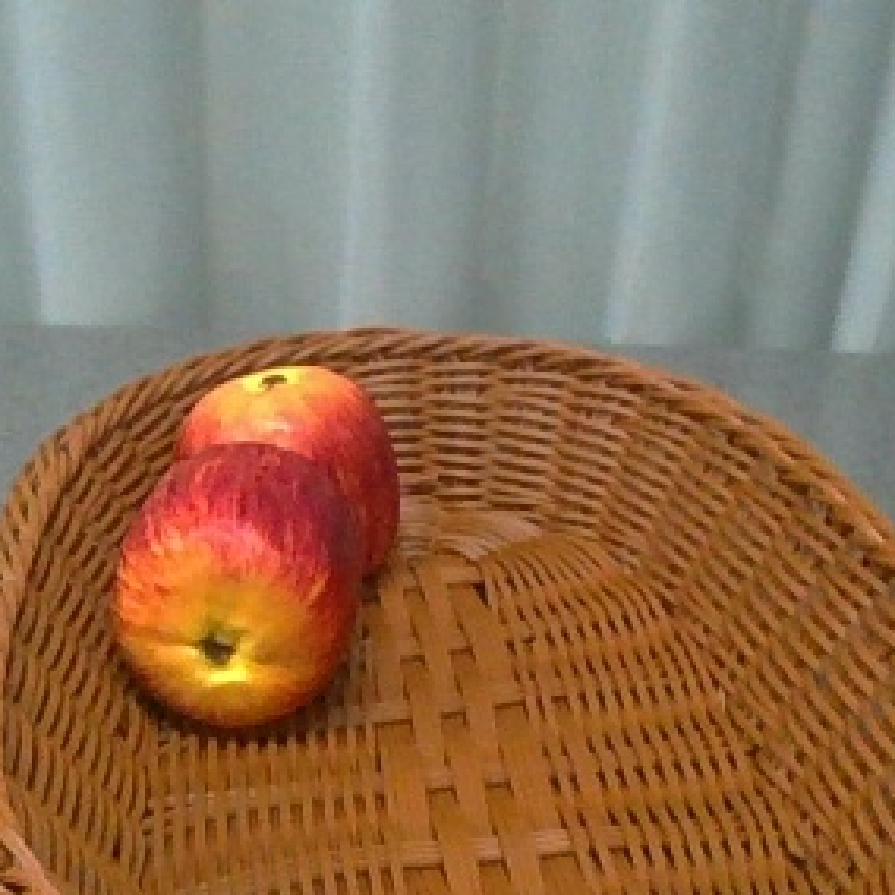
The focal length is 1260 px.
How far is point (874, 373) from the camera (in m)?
0.631
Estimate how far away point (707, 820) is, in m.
0.309
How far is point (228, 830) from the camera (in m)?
0.306
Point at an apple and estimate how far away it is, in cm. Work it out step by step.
Position in the image: (241, 556)
Edge pixels: (237, 445), (237, 726)
Span in pixels = 726 - 445 = 281 px
Actual span ≈ 7.3 cm
Depth = focal length · actual span / span in pixels = 1260 · 7.3 / 281 = 32.7 cm
